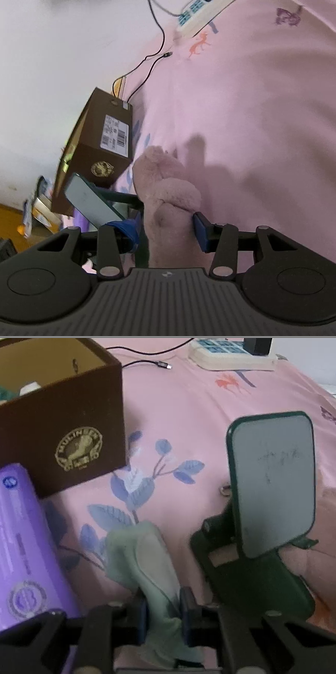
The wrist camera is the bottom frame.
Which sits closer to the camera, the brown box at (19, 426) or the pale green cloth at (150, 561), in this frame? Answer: Pretty sure it's the pale green cloth.
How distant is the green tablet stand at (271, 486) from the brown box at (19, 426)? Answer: About 17 cm.
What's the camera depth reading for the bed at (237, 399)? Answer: Around 39 cm.
